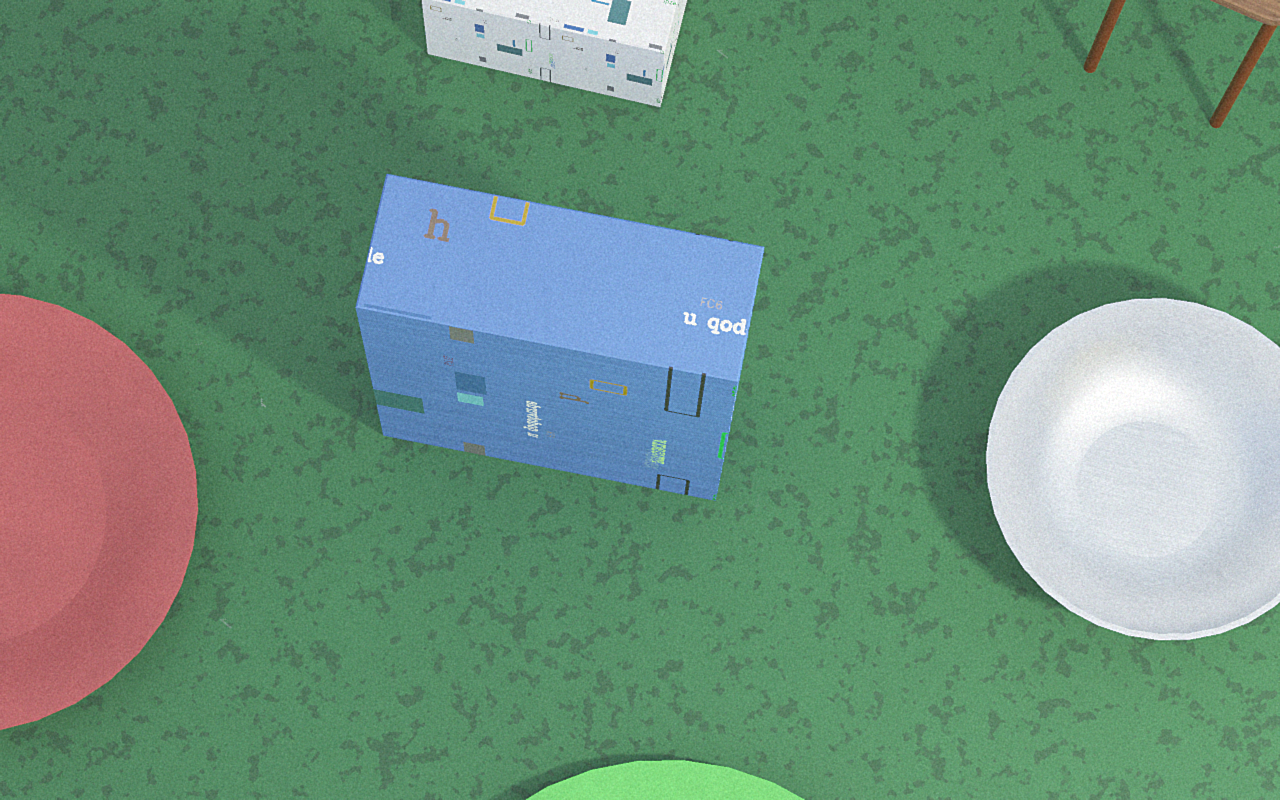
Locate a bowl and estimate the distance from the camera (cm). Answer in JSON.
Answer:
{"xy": [1145, 468], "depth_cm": 161.9}

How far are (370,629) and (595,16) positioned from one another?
32.7 centimetres

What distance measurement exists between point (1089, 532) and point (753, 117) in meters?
0.279

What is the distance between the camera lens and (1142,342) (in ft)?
5.300

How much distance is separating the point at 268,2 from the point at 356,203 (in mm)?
122

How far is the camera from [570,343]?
140.4cm

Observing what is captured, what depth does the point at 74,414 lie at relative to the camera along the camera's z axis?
1612mm

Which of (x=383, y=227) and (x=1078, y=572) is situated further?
(x=1078, y=572)

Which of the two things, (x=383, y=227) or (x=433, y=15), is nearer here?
(x=383, y=227)

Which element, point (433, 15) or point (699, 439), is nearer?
point (699, 439)

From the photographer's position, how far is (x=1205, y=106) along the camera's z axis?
5.502ft

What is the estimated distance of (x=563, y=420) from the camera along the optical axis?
152.2 cm

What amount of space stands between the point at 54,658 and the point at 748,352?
1.250 feet

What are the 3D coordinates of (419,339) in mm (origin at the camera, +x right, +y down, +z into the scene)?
(-99, -27, 1436)

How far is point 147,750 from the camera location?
157.4 centimetres

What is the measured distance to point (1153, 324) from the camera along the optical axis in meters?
1.608

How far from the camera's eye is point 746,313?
1409mm

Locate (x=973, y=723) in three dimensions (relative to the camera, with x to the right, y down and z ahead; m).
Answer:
(0.166, 0.161, 1.586)
